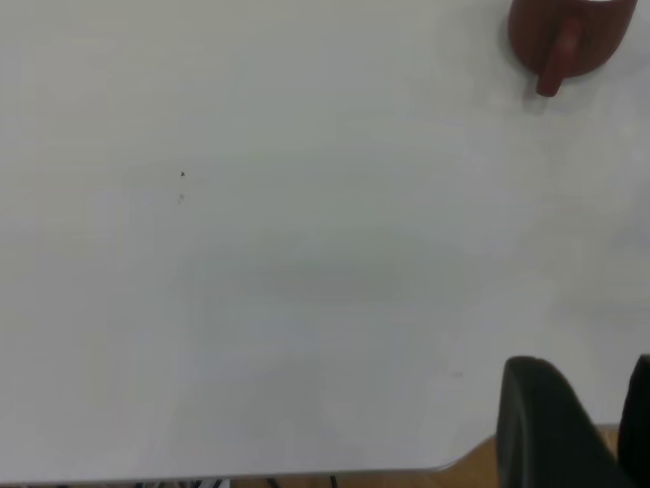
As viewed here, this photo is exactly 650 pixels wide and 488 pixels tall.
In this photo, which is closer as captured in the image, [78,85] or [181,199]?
[181,199]

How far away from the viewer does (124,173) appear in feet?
1.799

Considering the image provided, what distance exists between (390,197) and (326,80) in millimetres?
126

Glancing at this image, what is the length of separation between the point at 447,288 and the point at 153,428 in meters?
0.228

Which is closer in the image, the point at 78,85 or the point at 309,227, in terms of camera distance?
the point at 309,227

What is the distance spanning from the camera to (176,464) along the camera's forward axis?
44.9cm

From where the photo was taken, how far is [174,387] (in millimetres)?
471

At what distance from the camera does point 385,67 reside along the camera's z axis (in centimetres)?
59.1

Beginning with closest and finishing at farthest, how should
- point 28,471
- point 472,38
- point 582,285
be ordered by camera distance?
point 28,471 → point 582,285 → point 472,38

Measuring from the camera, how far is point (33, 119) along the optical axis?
573 mm

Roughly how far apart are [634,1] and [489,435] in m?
0.338

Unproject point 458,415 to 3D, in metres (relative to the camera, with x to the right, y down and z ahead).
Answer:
(0.089, 0.115, 0.459)

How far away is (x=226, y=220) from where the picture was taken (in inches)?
20.79

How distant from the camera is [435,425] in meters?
0.456

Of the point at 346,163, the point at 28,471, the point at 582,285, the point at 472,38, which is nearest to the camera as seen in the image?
the point at 28,471

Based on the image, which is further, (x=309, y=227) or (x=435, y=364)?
(x=309, y=227)

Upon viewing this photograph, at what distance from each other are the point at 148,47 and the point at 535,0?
326mm

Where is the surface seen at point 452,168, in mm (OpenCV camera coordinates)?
(102, -60, 545)

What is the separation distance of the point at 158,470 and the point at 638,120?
1.491 feet

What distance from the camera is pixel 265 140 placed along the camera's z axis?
0.560 metres

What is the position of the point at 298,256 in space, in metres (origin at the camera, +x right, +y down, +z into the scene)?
(-0.020, 0.010, 0.513)

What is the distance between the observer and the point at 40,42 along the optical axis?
60.9 centimetres

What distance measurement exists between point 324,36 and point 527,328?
1.012ft
